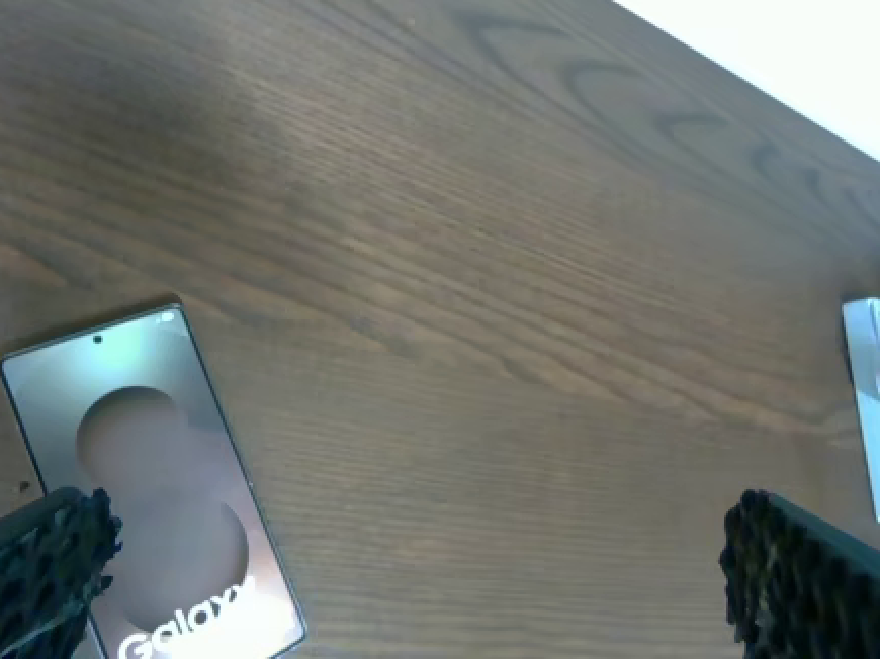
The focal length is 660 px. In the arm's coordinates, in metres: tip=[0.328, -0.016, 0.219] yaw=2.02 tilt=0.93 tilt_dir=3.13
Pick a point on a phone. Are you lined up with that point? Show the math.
Phone: at (120, 415)
Going straight down, the gripper lands at: (140, 526)
Offset right in the image: about -0.015 m
Offset up in the image: about 0.044 m
Image right, in the arm's axes = (cos(yaw), sin(yaw)) = (cos(2.02), sin(2.02)) = (-0.434, 0.901)
Image up, in the arm's axes = (-sin(yaw), cos(yaw)) = (-0.901, -0.434)
Move = offset right * image right + offset up * image up = -0.015 * (-0.434, 0.901) + 0.044 * (-0.901, -0.434) = (-0.033, -0.033) m
Target = tip + move = (0.328, -0.016) + (-0.033, -0.033) = (0.295, -0.049) m
Length of the move = sqrt((-0.033)^2 + (-0.033)^2) = 0.047 m
Lined up (within 0.02 m)? 0.047 >= 0.02, so no
